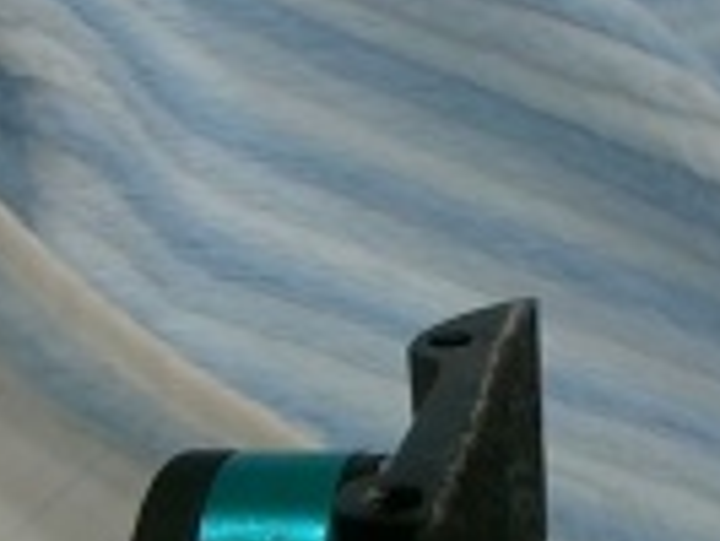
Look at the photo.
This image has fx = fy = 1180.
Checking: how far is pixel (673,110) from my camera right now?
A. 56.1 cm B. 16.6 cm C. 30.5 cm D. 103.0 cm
B. 16.6 cm
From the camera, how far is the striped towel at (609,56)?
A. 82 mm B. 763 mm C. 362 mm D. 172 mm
D. 172 mm
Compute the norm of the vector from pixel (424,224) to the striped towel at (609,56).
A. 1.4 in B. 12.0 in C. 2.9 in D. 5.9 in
A. 1.4 in
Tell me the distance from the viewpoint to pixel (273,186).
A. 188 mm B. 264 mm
A. 188 mm
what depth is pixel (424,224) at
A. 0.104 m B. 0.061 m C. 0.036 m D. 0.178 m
D. 0.178 m
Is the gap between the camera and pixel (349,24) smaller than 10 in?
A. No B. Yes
B. Yes
